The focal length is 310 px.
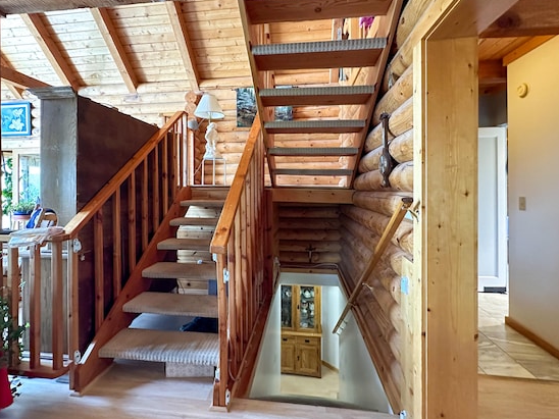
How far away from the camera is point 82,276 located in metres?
2.02

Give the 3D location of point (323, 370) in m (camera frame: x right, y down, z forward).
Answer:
(0.90, 3.32, 6.34)

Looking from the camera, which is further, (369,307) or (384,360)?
(369,307)

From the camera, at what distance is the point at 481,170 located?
4.36m

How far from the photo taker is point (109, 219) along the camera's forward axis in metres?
2.38

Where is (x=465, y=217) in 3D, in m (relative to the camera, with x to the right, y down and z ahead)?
(0.84, 0.04, 1.46)

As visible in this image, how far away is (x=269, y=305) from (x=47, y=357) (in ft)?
6.55

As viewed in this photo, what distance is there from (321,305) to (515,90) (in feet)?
16.3

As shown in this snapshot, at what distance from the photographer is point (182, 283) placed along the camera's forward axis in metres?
4.06

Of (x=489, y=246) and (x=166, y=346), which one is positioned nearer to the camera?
(x=166, y=346)

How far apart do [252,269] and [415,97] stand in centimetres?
173

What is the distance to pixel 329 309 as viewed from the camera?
5.93 meters

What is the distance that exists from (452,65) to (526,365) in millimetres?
2315

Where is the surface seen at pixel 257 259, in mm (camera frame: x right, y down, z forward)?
(-211, 471, 2903)

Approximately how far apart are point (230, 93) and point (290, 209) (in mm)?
2369

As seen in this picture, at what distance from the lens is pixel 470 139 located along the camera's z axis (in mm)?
1461

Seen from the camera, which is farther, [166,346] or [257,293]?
[257,293]

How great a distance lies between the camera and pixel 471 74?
4.81 feet

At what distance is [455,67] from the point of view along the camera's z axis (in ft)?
4.81

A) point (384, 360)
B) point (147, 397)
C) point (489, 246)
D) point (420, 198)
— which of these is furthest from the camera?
point (489, 246)

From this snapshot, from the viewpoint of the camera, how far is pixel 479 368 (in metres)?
2.38

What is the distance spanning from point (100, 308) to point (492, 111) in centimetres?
526

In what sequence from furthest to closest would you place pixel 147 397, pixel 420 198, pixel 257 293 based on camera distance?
pixel 257 293 > pixel 147 397 > pixel 420 198
